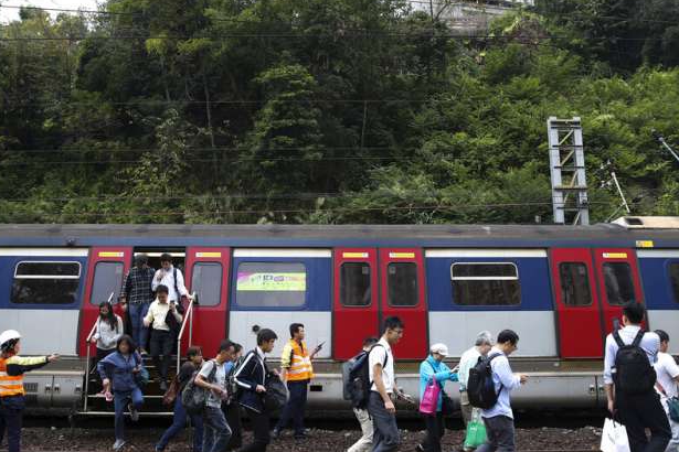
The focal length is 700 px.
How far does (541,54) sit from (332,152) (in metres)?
14.9

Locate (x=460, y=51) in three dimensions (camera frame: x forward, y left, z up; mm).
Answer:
(36084, -6197, 8929)

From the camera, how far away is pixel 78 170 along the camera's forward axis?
98.6 feet

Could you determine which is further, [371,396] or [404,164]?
[404,164]

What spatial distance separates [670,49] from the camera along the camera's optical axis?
36410mm

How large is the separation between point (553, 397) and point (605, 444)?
4.24 m

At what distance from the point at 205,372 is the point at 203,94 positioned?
24.2 m

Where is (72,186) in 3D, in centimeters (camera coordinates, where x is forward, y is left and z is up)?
(2912, 1118, 164)

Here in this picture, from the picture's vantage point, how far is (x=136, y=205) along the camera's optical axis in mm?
27031

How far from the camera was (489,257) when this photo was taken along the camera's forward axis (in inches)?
493

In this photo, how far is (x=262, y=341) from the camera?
802 centimetres

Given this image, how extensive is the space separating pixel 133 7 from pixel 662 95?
23.5 meters

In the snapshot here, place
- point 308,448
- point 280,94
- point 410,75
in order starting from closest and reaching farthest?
point 308,448 < point 280,94 < point 410,75

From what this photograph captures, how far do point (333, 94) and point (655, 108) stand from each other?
45.4 ft

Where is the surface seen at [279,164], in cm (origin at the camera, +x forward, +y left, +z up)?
(2625, 224, 229)

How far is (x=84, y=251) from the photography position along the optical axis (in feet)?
40.9

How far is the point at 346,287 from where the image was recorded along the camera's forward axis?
12324mm

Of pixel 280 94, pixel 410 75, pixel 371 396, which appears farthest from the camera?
pixel 410 75

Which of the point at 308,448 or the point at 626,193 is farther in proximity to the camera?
the point at 626,193

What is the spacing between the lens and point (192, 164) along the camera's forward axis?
28751 millimetres

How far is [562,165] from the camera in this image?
18.7 meters

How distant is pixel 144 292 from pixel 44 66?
2425 centimetres

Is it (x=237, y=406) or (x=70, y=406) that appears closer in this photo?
(x=237, y=406)
